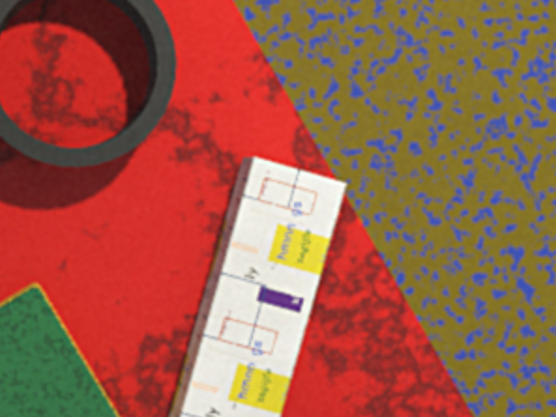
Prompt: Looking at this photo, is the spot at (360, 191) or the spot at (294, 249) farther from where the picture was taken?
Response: The spot at (360, 191)

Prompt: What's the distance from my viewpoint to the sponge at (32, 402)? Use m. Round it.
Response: Approximately 0.70 m

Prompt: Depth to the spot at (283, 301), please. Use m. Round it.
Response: Approximately 0.71 m

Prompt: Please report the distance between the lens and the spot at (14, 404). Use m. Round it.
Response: Approximately 0.70 m

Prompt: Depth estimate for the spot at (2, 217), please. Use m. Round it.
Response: Approximately 0.72 m

